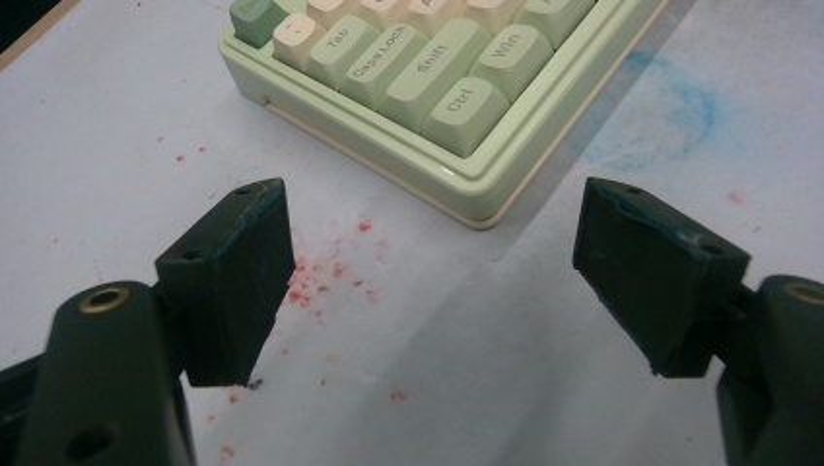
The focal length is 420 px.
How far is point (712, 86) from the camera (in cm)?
13.3
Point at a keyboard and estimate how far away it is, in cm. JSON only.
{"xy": [444, 88], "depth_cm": 13.0}
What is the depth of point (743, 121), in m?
0.125
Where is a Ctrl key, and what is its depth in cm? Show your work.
Pixel: (473, 105)
Opposite edges: (441, 145), (490, 84)
Size in pixels = sqrt((490 - 441)^2 + (145 - 84)^2) = 78 px
Physical size ≈ 2.2 cm
Depth = focal length * physical size / size in pixels = 420 * 2.2 / 78 = 11.8 cm
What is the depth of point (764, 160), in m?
0.119
